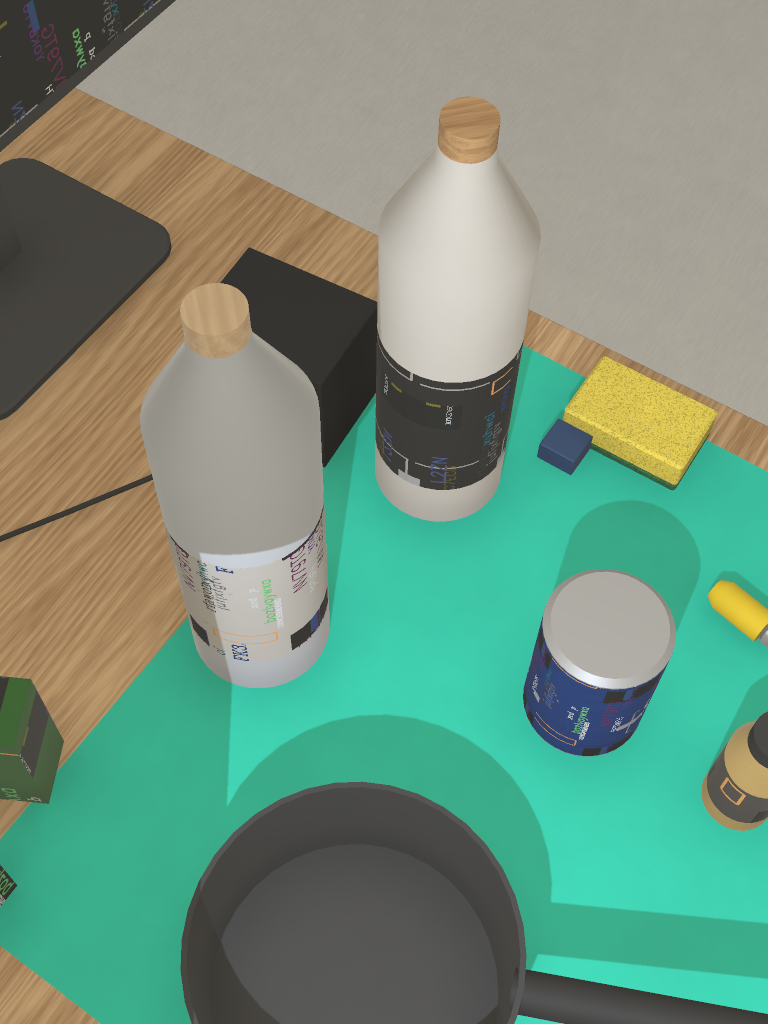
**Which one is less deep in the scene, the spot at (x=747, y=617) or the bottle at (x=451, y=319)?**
Of the spot at (x=747, y=617) and the bottle at (x=451, y=319), the one in front from the camera's view is the bottle at (x=451, y=319).

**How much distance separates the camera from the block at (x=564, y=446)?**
The distance between the lens and the block at (x=564, y=446) is 88.6 cm.

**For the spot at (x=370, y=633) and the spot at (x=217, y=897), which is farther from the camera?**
Between the spot at (x=370, y=633) and the spot at (x=217, y=897), the object deeper in the scene is the spot at (x=370, y=633).

